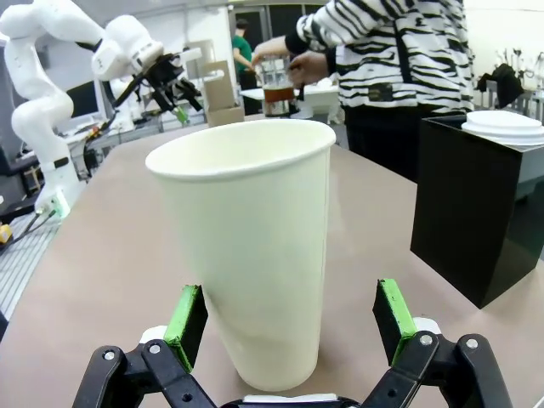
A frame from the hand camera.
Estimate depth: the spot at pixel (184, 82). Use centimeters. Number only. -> 74.9
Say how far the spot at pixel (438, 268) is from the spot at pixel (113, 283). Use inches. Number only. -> 13.8
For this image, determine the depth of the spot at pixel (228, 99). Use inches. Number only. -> 33.5
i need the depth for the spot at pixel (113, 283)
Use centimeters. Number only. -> 31.8
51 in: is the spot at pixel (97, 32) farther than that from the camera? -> No
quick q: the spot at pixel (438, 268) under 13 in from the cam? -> Yes
